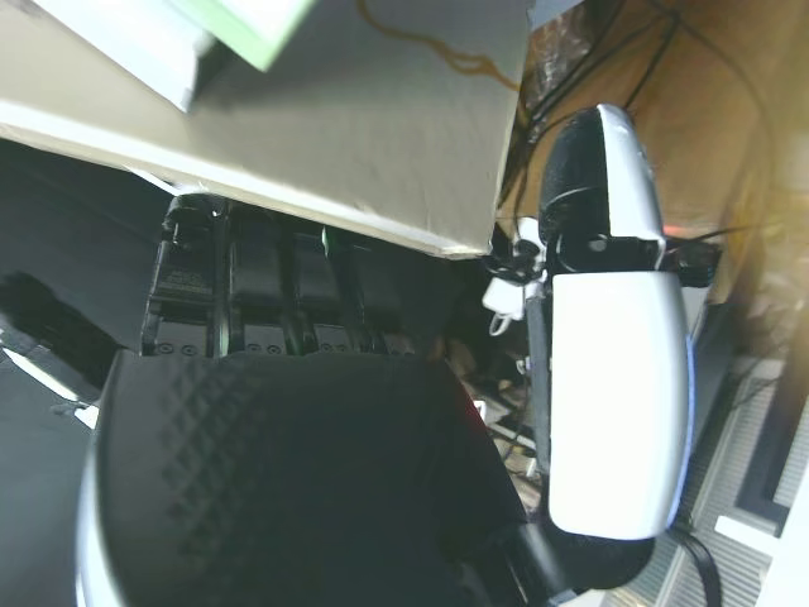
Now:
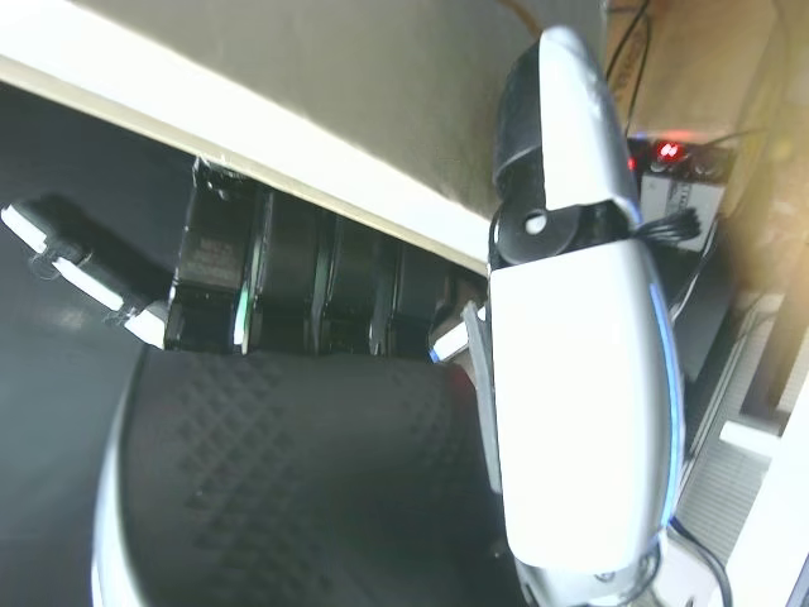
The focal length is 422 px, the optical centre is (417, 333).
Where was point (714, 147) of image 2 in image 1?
[699, 242]
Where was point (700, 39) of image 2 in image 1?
[683, 134]
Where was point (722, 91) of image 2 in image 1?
[706, 187]
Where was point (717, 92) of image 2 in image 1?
[701, 188]
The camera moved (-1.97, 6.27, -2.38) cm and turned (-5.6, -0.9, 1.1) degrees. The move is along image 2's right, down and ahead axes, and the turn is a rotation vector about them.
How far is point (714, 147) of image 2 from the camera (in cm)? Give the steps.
Match in image 1: (699, 242)
Lens distortion: too large to triangulate
Depth by eye ≈ 49.1 cm
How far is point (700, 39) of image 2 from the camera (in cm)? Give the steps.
Match in image 1: (683, 134)
Lens distortion: too large to triangulate
Depth by eye ≈ 50.4 cm
